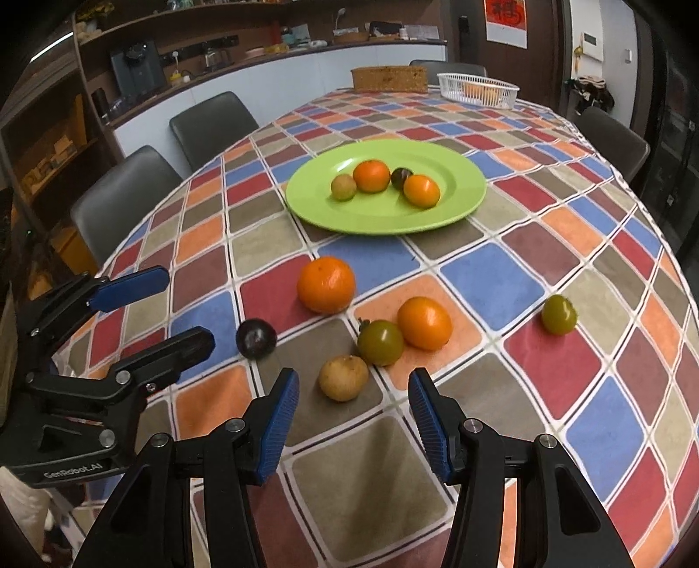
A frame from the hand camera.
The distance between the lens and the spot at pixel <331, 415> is 5.8 inches.
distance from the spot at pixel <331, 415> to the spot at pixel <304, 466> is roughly 1.4 inches
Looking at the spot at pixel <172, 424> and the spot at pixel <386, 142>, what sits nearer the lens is the spot at pixel <172, 424>.
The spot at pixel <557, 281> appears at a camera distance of 7.1 inches.
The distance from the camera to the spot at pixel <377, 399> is 5.9 inches.
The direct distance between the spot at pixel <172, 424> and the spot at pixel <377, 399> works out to 5.9 inches.
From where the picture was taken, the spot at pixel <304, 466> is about 5.1 inches away.
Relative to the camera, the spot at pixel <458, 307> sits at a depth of 7.1 inches.
